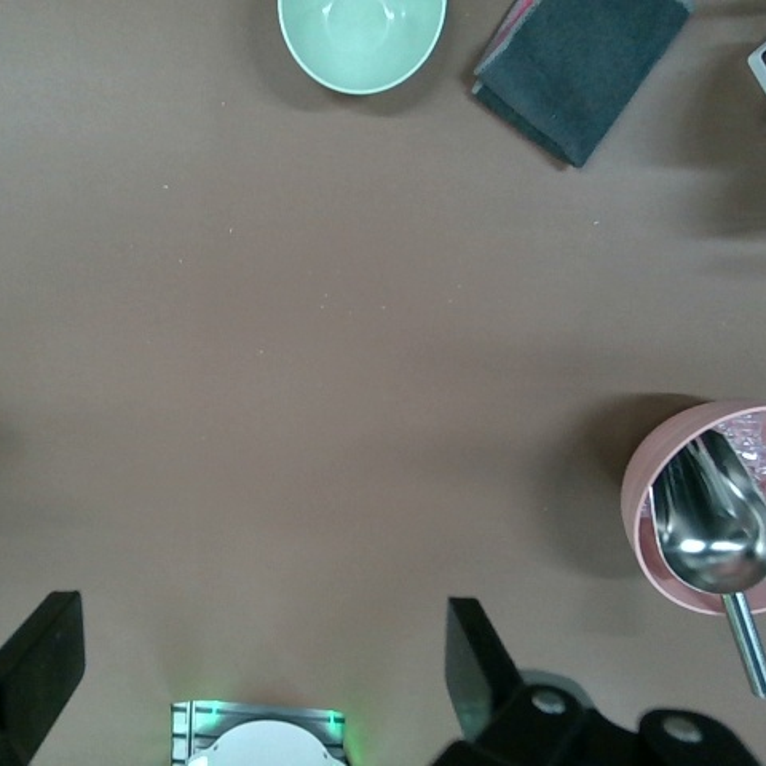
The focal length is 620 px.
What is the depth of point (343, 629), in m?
0.663
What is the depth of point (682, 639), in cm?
66.5
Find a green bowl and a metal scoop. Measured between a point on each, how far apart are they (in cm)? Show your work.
Green bowl: pixel (358, 47), depth: about 49.3 cm
Metal scoop: pixel (718, 533), depth: about 53.4 cm
Difference across the image: about 51.3 cm
Depth difference = 53.4 - 49.3 = 4.1 cm
Total distance = sqrt(difference across the image^2 + depth difference^2) = sqrt(51.3^2 + 4.1^2) = 51.5 cm
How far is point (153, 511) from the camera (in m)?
0.622
